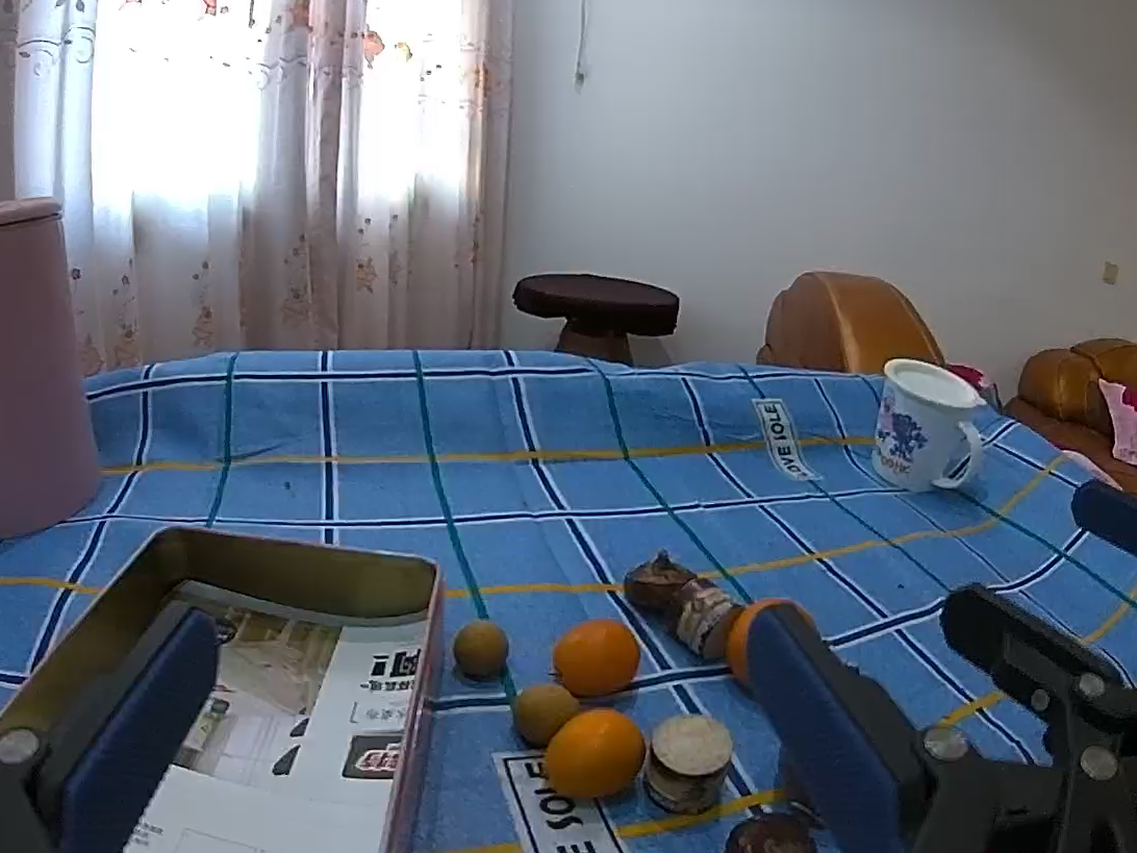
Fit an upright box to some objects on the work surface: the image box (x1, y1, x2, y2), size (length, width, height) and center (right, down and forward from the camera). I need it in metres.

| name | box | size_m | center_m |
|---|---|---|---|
| beige cylindrical food piece | [645, 714, 733, 813] | [0.032, 0.028, 0.027] | [0.048, 0.133, 0.222] |
| orange fruit | [544, 708, 647, 800] | [0.038, 0.024, 0.028] | [0.013, 0.129, 0.222] |
| small brown-green fruit | [453, 620, 509, 679] | [0.025, 0.015, 0.018] | [-0.038, 0.104, 0.280] |

